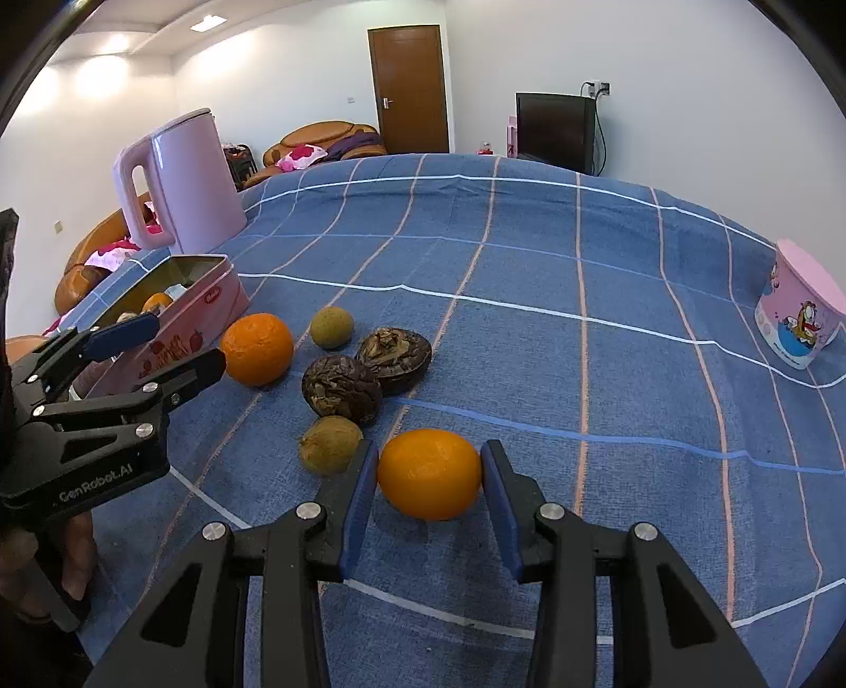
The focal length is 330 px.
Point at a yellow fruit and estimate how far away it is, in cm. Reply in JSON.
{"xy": [330, 328], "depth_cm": 18.8}
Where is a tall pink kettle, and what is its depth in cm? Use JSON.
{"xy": [201, 189], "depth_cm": 32.0}
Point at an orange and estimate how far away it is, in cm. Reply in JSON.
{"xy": [430, 471], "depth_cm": 10.5}
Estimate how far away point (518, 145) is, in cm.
166.7
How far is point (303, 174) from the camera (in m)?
0.38
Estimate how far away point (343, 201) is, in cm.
35.3
